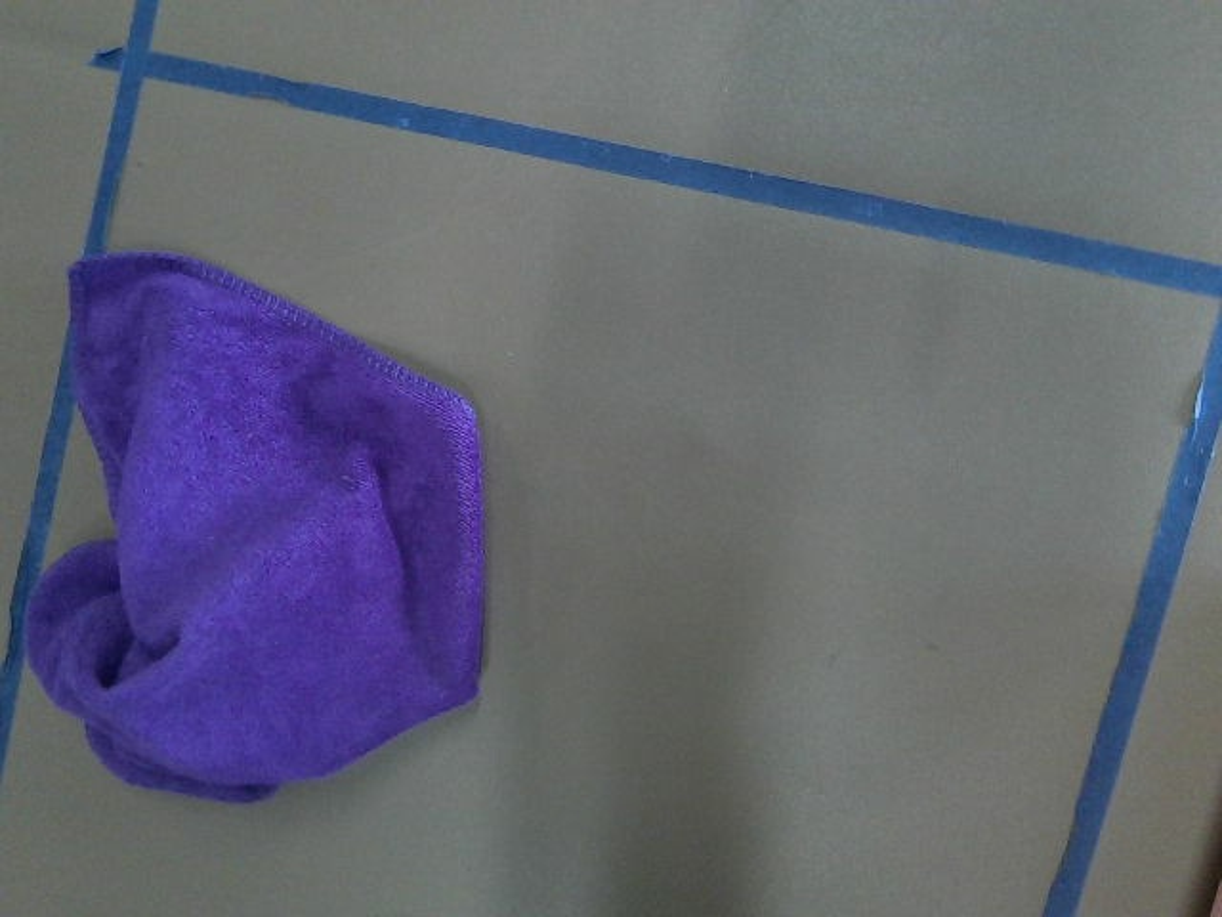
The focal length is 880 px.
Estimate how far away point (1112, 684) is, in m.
0.293
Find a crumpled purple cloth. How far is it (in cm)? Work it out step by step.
Location: (266, 572)
Endpoints: (111, 517), (484, 563)
Size in pixels = √((484 - 111)² + (563 - 517)²) = 376 px
Physical size ≈ 12.8 cm
Depth = focal length · physical size / size in pixels = 880 · 12.8 / 376 = 30.0 cm
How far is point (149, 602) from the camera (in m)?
0.287
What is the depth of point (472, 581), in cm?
31.5
